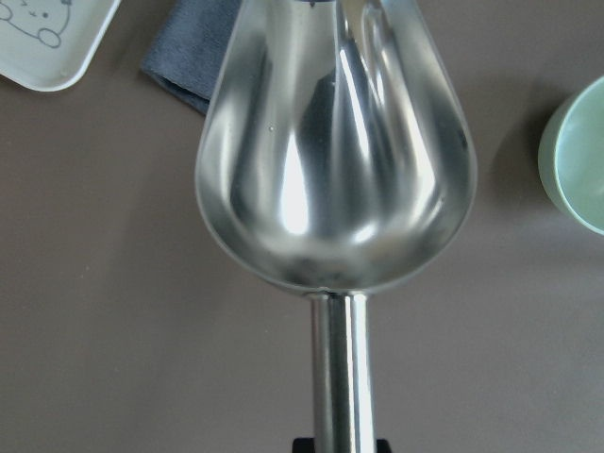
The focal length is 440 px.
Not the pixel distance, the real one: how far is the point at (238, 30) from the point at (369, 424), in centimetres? 14.2
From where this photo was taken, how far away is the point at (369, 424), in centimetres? 11.3
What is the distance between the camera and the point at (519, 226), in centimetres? 39.1
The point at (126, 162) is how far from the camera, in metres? 0.355
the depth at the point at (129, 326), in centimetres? 37.4
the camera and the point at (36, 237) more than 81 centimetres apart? no
